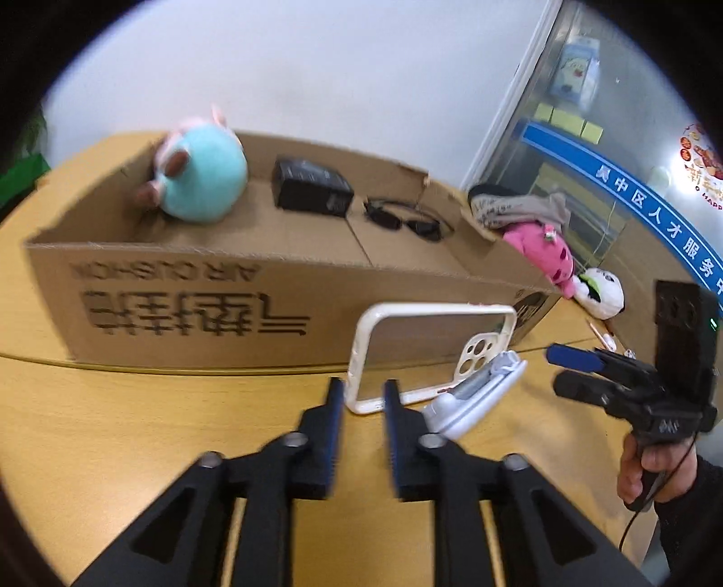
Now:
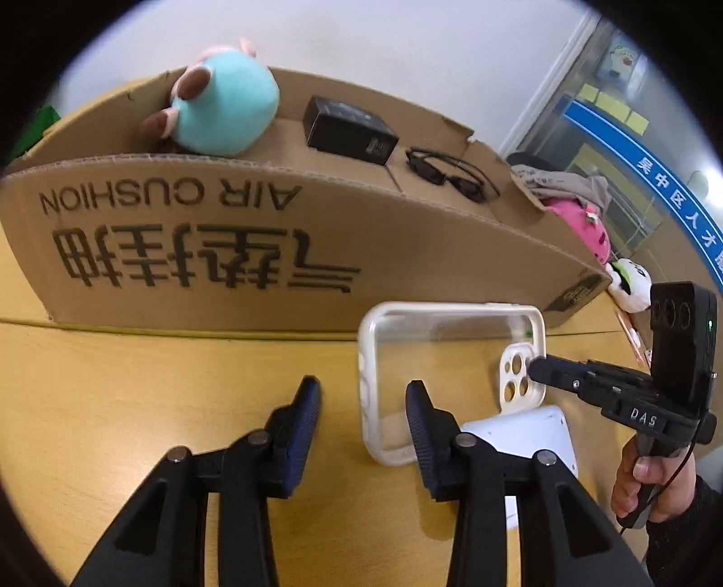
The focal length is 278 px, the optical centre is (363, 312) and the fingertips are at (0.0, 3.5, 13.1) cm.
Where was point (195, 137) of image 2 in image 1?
[180, 207]
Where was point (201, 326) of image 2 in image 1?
[197, 363]
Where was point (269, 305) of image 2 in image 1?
[245, 347]
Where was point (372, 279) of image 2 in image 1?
[322, 323]
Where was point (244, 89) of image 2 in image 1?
[216, 165]
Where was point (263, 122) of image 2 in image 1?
[235, 191]
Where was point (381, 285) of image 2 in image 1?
[330, 327]
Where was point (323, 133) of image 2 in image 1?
[287, 195]
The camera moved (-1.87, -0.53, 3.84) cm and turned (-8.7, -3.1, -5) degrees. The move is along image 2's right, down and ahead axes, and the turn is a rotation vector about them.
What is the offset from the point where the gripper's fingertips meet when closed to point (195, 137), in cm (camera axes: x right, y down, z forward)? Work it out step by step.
Same point in image 1: (180, 207)
Lens distortion: too large to triangulate
Depth ≈ 15.4 cm
Right of the camera ≈ -13.0 cm
Down from the camera ≈ -13.6 cm
Offset = (right, down, depth) - fingertips = (-13.0, -13.6, 15.4) - (0.0, 3.5, 13.1) = (-13.0, -17.1, 2.3) cm
Would closing now pinch that exact spot? no
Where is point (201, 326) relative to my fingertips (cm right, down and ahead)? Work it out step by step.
Same point in image 1: (197, 363)
Lens distortion: too large to triangulate
Depth ≈ 11.3 cm
Right of the camera ≈ -7.5 cm
Down from the camera ≈ 0.6 cm
Offset = (right, down, depth) - fingertips = (-7.5, 0.6, 11.3) - (0.0, 3.5, 13.1) = (-7.5, -2.9, -1.8) cm
Would closing now pinch that exact spot? no
